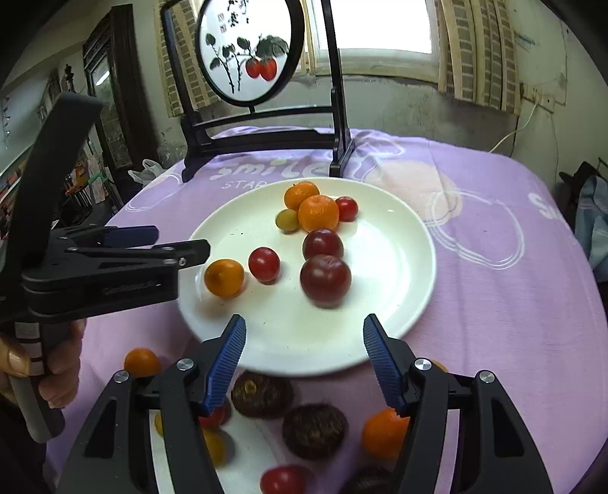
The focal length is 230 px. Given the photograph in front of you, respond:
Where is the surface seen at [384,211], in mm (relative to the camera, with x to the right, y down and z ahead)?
(92, -55, 259)

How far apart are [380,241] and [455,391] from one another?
7.65 inches

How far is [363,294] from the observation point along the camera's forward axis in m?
0.202

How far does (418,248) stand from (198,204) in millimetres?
337

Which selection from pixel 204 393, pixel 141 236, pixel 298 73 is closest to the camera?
pixel 204 393

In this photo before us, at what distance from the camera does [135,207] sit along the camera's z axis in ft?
1.301

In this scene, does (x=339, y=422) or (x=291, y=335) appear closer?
(x=339, y=422)

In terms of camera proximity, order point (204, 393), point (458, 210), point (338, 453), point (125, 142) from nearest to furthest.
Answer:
point (204, 393) → point (338, 453) → point (458, 210) → point (125, 142)

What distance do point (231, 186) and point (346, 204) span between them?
0.216 meters

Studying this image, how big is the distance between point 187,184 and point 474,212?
52.0 cm

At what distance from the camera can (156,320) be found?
0.214 metres

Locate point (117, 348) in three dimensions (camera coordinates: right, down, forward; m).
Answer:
(-0.216, 0.103, 0.191)

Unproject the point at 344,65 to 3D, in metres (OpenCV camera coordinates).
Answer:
(0.163, -0.792, 0.710)

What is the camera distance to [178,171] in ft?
1.609

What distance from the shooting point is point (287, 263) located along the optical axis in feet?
0.790

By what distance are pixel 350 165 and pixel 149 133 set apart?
5.012 ft

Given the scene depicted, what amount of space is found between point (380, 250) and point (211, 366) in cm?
20.0

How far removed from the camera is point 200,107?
90.6cm

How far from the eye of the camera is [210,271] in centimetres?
20.0

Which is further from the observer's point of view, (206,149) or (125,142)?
(125,142)

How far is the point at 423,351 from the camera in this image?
0.162 m

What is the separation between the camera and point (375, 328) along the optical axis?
4.04 inches

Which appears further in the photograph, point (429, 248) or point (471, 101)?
point (471, 101)
